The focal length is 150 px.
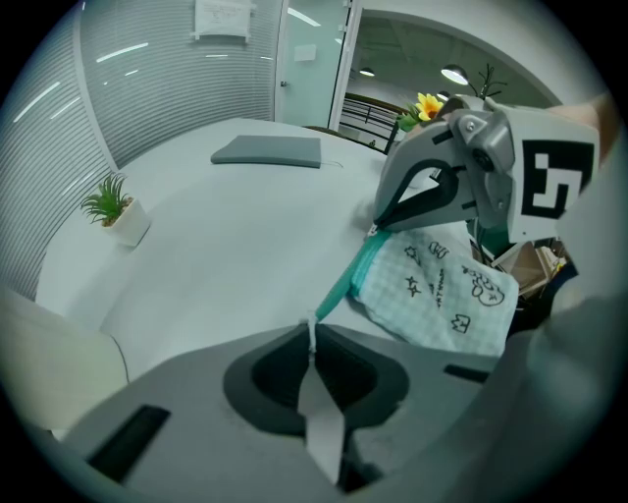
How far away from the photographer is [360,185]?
23.3 cm

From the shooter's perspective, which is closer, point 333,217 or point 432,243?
point 432,243

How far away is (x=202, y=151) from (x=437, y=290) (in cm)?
50.5

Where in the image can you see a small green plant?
[116,208]

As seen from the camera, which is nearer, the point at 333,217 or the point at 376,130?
the point at 333,217

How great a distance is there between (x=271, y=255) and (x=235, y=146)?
28.8 centimetres

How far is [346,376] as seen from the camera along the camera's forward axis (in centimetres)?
6.2

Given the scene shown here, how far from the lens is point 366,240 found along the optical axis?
0.153m

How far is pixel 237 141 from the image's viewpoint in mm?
278

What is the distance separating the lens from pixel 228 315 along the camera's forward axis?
0.340 feet

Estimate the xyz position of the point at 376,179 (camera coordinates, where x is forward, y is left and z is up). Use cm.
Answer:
(25.5, -12.4, 14.0)

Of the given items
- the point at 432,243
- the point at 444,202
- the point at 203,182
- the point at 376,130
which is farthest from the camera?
the point at 376,130

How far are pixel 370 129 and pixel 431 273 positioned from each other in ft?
8.954

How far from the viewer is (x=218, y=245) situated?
13.8 cm

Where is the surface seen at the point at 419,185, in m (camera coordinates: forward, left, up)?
(0.256, -0.227, 0.140)

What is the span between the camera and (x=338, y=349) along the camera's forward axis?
7.1 centimetres

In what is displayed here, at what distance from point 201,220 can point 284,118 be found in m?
2.121

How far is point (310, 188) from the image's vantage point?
0.690ft
